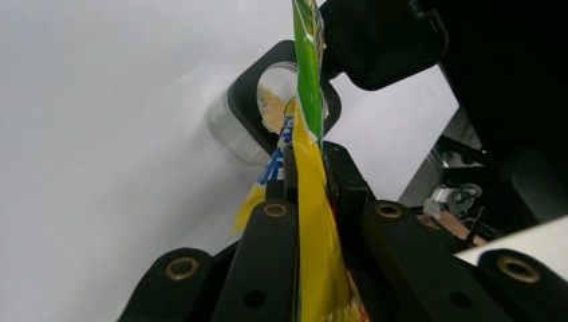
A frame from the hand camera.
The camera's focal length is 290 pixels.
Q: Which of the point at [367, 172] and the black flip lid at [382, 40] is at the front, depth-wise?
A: The black flip lid at [382, 40], I think.
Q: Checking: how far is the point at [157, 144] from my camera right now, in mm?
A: Depth: 240 millimeters.
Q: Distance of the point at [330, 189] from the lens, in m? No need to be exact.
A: Approximately 0.09 meters.
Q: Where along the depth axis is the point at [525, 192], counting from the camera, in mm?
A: 368 millimeters, roughly.
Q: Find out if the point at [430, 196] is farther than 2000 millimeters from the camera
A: No
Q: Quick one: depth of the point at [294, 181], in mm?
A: Around 90 millimeters.
